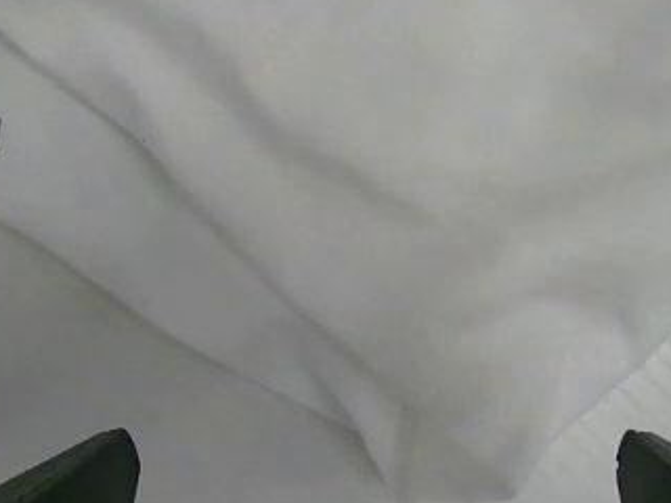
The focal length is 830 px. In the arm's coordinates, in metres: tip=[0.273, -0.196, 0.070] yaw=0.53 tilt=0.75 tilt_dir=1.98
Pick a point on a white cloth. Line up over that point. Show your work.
White cloth: at (491, 93)
Spot straight below the gripper: (351, 398)
Gap right in the picture ≈ 0.027 m
Gap up in the picture ≈ 0.069 m
Picture right, in the arm's axes = (cos(yaw), sin(yaw)) = (cos(0.53), sin(0.53)) = (0.863, 0.506)
Picture up, in the arm's axes = (-sin(yaw), cos(yaw)) = (-0.506, 0.863)
Move = gap right × picture right + gap up × picture up = 0.027 × (0.863, 0.506) + 0.069 × (-0.506, 0.863) = (-0.012, 0.073) m
Goal = tip + move = (0.273, -0.196) + (-0.012, 0.073) = (0.261, -0.123) m
Distance to move = √((-0.012)² + 0.073²) = 0.074 m
Lined up to begin with (within 0.02 m)? 0.074 ≥ 0.02, so no
